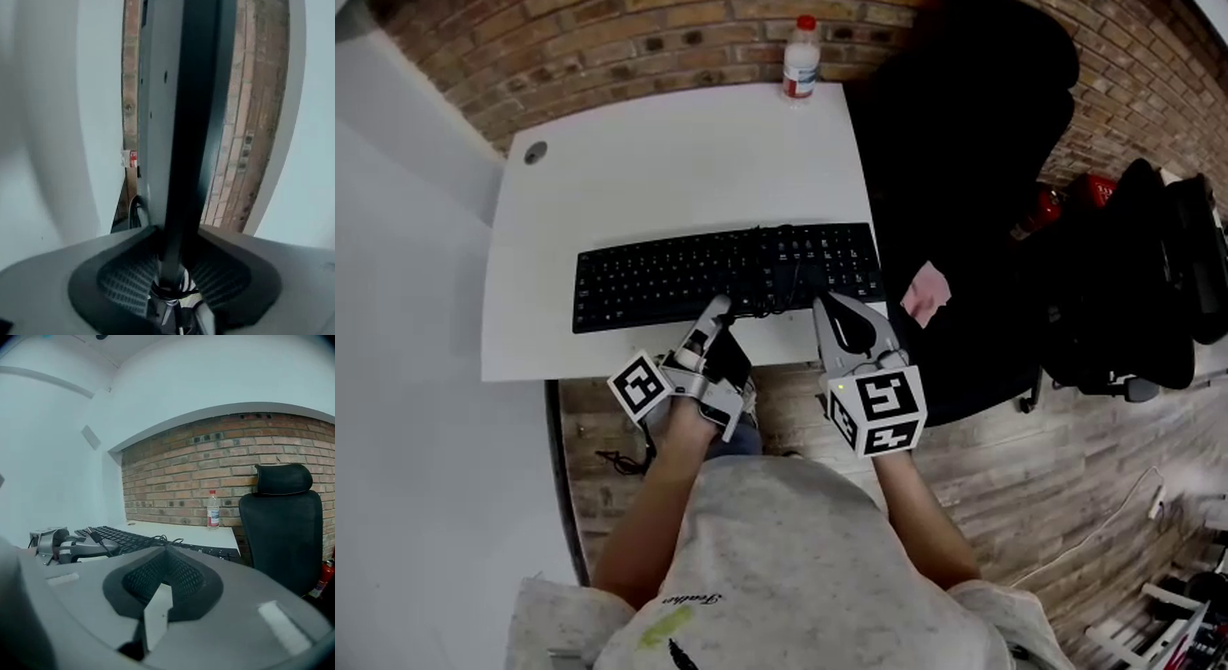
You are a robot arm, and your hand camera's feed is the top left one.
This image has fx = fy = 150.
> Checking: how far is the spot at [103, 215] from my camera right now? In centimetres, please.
about 40.8 centimetres
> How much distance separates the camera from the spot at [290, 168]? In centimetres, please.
about 66.3 centimetres
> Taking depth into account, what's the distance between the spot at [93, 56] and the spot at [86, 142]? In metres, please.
about 0.198 metres
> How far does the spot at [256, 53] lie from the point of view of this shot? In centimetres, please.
about 56.2 centimetres
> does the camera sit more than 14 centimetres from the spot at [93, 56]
yes
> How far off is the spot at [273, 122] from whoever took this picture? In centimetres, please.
about 72.8 centimetres
